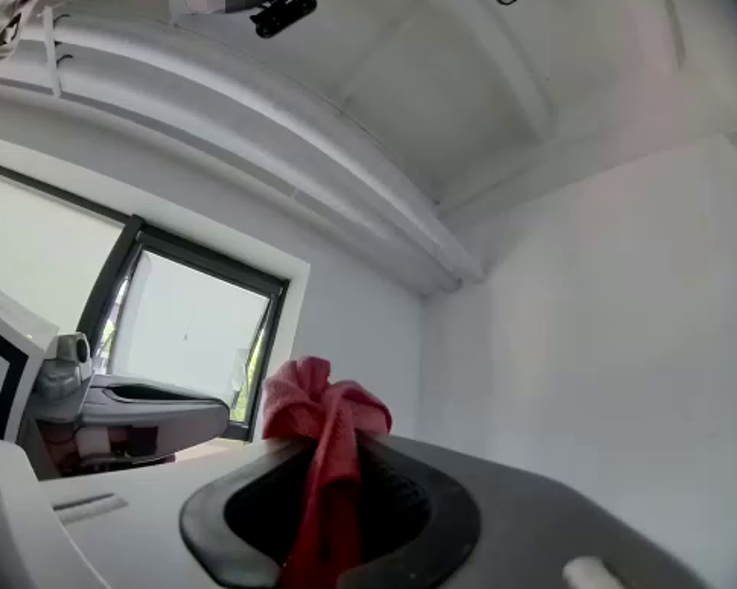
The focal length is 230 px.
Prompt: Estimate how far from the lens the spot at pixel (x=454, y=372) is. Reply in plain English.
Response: The spot at pixel (x=454, y=372) sits 141.0 cm from the camera.

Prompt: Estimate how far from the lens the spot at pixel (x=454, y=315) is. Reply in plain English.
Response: The spot at pixel (x=454, y=315) sits 155.5 cm from the camera.

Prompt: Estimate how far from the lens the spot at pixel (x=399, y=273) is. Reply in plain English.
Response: The spot at pixel (x=399, y=273) sits 152.2 cm from the camera.

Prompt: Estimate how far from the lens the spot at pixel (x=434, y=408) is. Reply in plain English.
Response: The spot at pixel (x=434, y=408) sits 141.6 cm from the camera.

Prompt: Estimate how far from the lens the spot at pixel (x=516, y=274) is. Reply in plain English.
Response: The spot at pixel (x=516, y=274) sits 129.7 cm from the camera.

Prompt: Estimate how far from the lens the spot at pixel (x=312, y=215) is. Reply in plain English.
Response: The spot at pixel (x=312, y=215) sits 111.1 cm from the camera.

